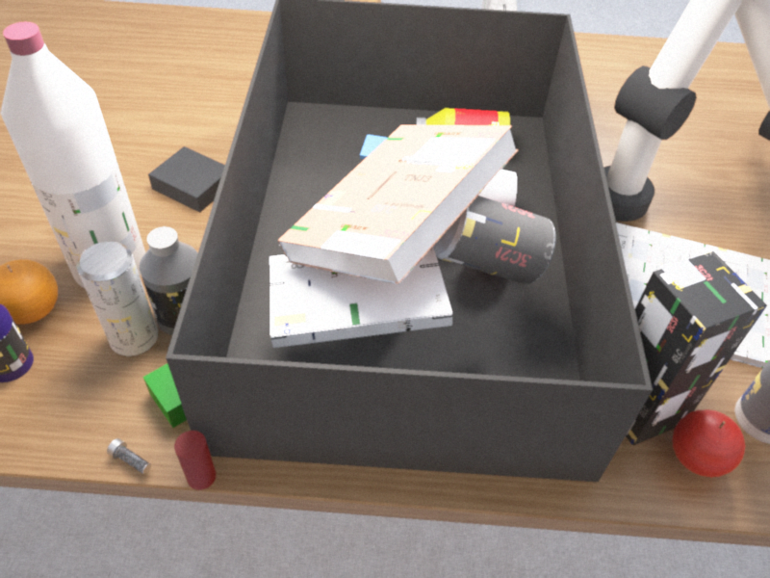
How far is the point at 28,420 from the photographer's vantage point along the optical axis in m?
0.74

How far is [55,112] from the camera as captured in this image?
0.67 meters

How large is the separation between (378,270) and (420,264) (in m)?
0.10

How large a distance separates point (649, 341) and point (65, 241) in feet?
2.03

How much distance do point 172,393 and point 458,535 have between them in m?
0.84

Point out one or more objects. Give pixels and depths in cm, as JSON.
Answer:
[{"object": "box", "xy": [188, 178], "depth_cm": 94.6}, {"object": "book", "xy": [352, 302], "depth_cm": 70.1}]

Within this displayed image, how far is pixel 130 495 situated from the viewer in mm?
717

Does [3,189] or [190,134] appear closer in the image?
[3,189]

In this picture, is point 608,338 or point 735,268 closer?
point 608,338

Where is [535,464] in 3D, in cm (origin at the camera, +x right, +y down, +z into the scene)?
(14.6, 17.0, 69.7)

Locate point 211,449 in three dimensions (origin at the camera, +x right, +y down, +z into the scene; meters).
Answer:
(-0.171, 0.158, 0.709)

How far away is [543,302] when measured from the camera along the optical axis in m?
0.86

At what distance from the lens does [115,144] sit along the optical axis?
40.48 inches

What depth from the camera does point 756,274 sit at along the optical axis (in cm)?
89.3

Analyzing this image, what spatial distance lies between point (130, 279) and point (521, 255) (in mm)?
393

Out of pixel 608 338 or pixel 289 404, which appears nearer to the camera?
pixel 289 404

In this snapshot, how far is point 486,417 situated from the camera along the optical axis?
2.083 ft

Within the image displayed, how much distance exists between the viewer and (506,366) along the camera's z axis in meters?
0.80
